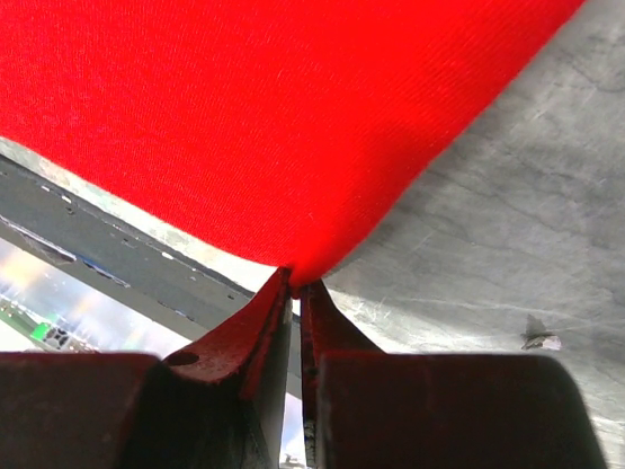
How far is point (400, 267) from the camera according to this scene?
12.3 centimetres

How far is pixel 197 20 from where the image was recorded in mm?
81

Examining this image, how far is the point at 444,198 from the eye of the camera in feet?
0.311

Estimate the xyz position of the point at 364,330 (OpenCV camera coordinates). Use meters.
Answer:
(0.020, 0.037, 0.170)

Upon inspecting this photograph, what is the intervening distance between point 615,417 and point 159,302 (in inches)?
8.34

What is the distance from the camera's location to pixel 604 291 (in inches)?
3.77

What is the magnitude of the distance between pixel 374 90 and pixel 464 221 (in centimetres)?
3.8

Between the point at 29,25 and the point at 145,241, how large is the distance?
0.109m

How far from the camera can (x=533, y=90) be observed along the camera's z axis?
0.067 m

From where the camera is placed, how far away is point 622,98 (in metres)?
0.063

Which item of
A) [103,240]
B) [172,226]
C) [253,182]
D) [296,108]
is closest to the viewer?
[296,108]

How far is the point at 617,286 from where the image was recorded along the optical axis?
0.304ft

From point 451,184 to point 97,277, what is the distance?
0.766 feet

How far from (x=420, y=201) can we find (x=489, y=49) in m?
0.041

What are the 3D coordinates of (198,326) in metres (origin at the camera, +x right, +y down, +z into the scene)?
(-0.065, 0.052, 0.253)

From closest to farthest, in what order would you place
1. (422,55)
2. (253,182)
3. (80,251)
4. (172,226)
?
1. (422,55)
2. (253,182)
3. (172,226)
4. (80,251)

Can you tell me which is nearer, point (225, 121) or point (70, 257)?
point (225, 121)

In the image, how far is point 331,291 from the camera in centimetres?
15.4

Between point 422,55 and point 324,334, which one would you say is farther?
point 324,334

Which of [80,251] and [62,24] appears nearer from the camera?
[62,24]

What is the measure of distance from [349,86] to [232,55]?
0.079ft

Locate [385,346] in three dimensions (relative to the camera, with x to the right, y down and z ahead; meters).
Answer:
(0.028, 0.043, 0.173)

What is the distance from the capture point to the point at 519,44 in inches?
2.39
